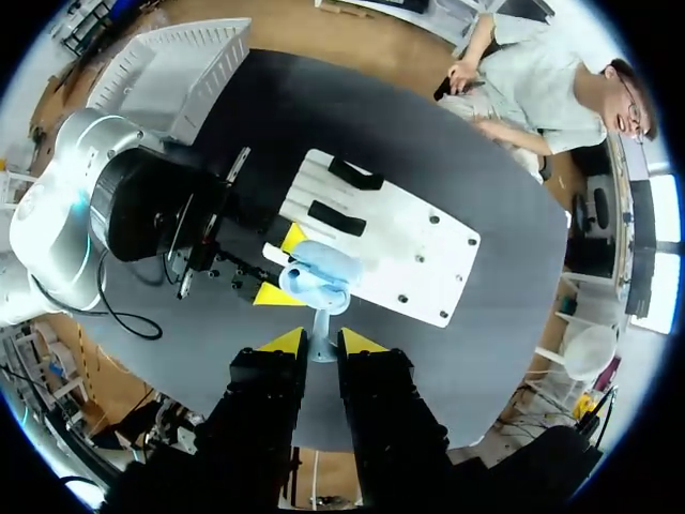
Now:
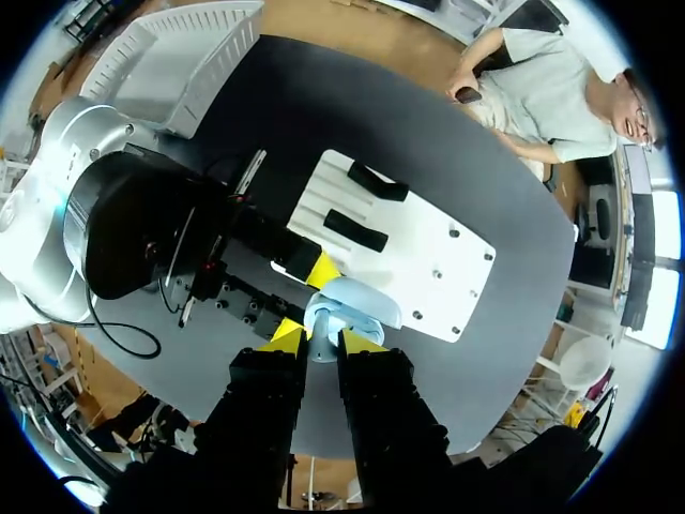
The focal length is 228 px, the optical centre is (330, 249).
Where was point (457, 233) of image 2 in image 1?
[437, 219]
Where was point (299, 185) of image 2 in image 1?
[286, 182]
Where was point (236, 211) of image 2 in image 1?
[225, 194]
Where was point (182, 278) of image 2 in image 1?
[182, 251]
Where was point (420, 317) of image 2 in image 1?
[405, 300]
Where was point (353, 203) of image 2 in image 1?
[336, 195]
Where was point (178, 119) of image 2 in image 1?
[179, 128]
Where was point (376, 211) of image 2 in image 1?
[357, 201]
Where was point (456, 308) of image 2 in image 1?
[442, 292]
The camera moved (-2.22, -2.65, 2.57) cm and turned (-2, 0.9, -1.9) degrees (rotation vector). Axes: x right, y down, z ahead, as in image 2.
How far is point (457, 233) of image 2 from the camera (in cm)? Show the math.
Match in image 1: (437, 219)
Lens distortion: too large to triangulate
Depth ~ 27.0 cm
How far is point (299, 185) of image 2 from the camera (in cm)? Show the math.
Match in image 1: (286, 182)
Lens distortion: small
Corrected for the turn = (286, 182) rotated by (2, -0.9, 1.9) degrees = (284, 172)
Shift in x = 284 - 299 = -15 px
Pixels from centre = 284 - 330 = -46 px
Depth = (focal length * move right - pixels from centre * move ahead) / shift = (228 * (-2.22) - (-46) * 2.57) / (-15) = (-506.16 - (-118.22)) / (-15) = -387.94 / (-15) = 25.9 cm
